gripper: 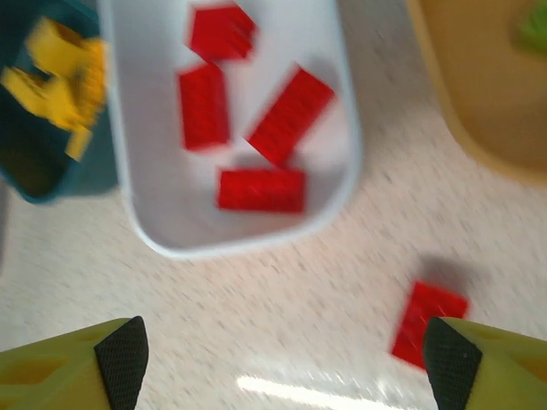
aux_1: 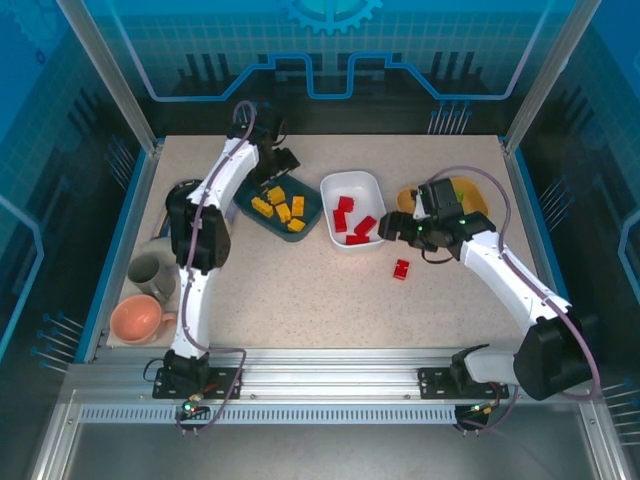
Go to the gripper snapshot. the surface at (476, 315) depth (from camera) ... 204 mm.
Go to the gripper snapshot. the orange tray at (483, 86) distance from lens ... 204 mm.
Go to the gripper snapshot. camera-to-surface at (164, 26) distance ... 294 mm.
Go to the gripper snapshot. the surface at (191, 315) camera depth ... 297 mm.
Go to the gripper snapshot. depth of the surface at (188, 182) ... 301 mm.
